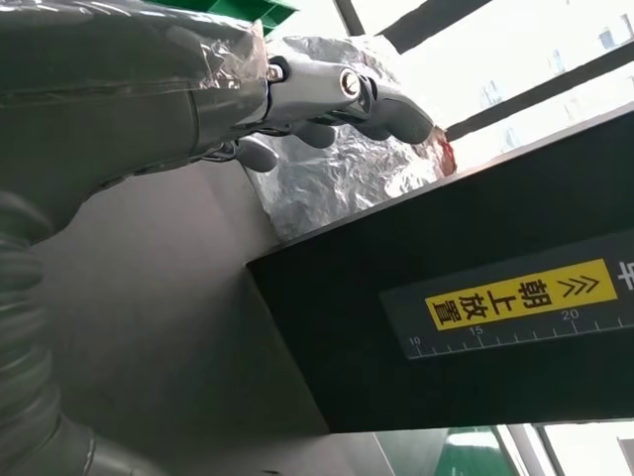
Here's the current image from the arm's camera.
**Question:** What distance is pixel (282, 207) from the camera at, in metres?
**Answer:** Pixel (282, 207) sits about 0.361 metres away.

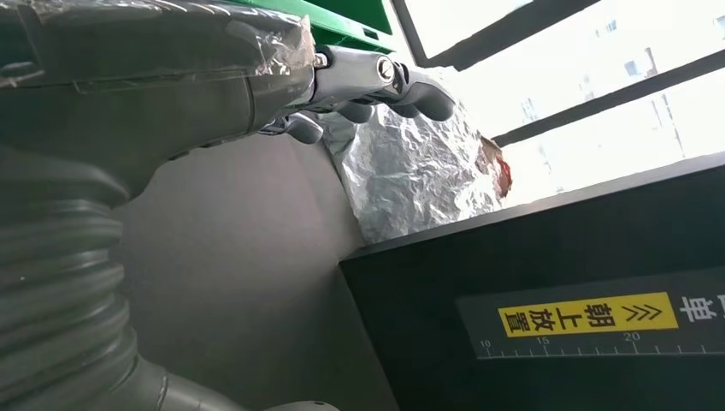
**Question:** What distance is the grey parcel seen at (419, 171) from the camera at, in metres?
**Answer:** The grey parcel seen at (419, 171) sits about 0.398 metres away.

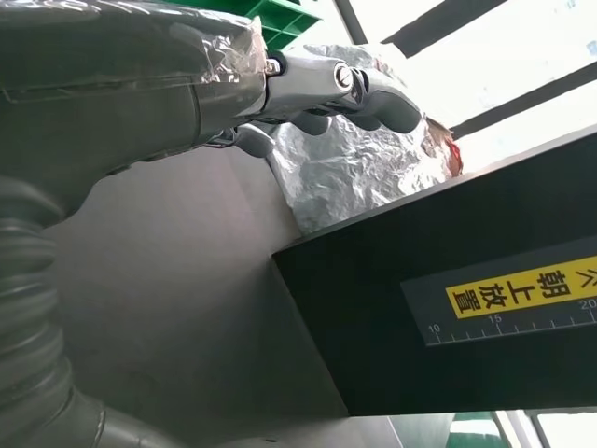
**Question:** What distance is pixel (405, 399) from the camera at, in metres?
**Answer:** Pixel (405, 399) sits about 0.288 metres away.

